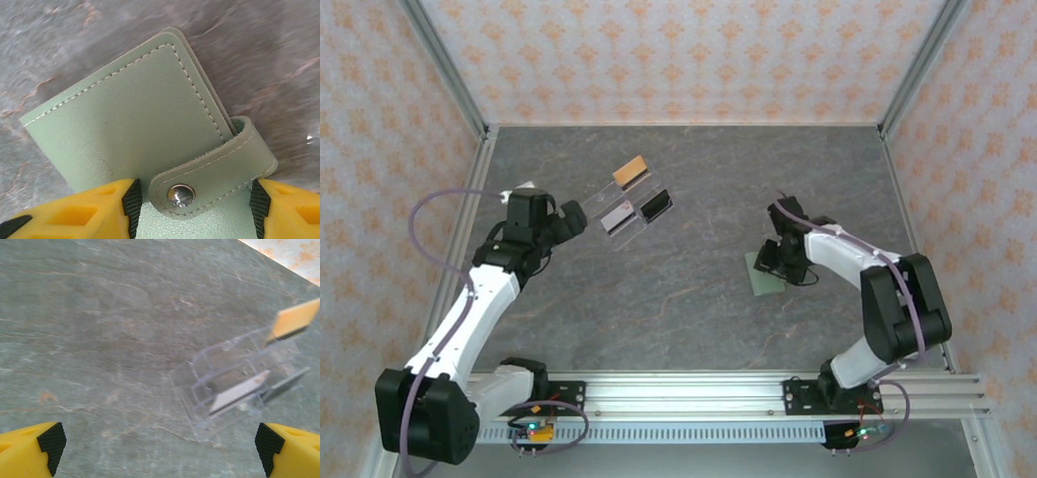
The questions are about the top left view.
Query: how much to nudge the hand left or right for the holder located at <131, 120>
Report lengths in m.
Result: 0.024 m to the left.
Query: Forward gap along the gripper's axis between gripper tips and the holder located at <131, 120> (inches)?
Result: 0.3 in.
